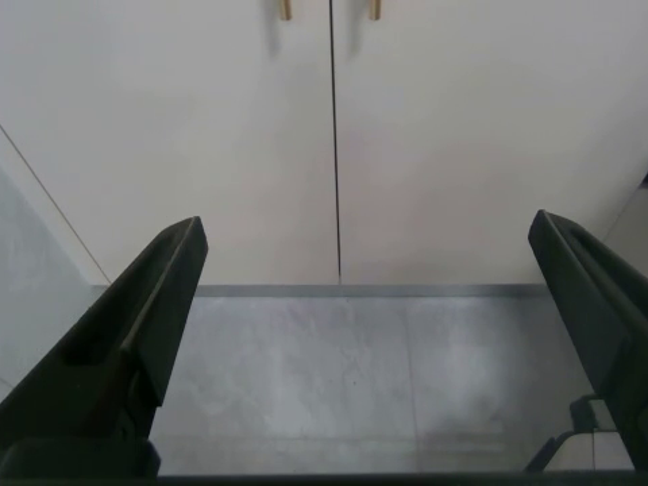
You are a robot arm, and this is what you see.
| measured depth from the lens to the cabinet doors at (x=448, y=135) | 49.8 cm |
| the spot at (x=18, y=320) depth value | 59.4 cm |
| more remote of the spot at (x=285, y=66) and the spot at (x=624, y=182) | The spot at (x=624, y=182) |
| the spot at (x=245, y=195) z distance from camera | 58.1 cm |
